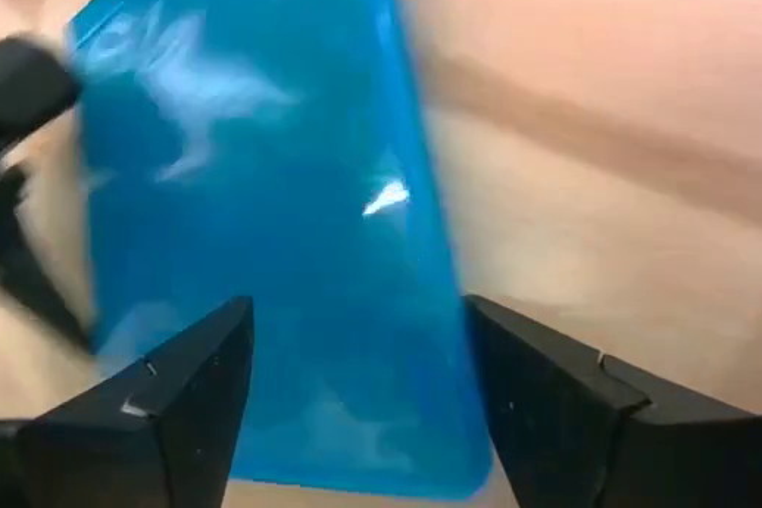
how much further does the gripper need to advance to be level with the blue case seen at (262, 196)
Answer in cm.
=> 4.0 cm
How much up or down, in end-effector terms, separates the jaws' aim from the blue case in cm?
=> 1.9 cm up
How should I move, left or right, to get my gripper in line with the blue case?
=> left
